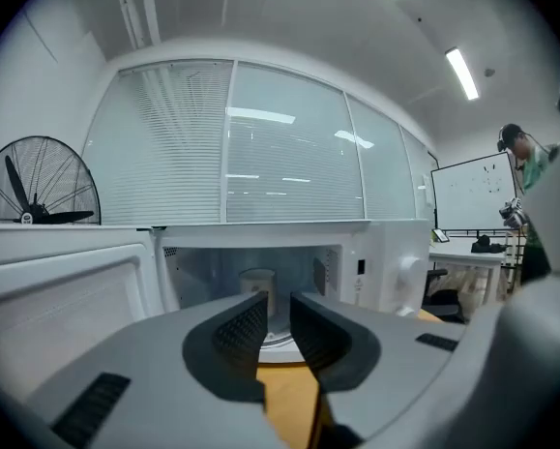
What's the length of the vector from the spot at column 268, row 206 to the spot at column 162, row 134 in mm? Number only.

813

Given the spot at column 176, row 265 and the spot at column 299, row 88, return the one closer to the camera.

spot at column 176, row 265

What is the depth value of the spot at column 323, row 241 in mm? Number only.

196

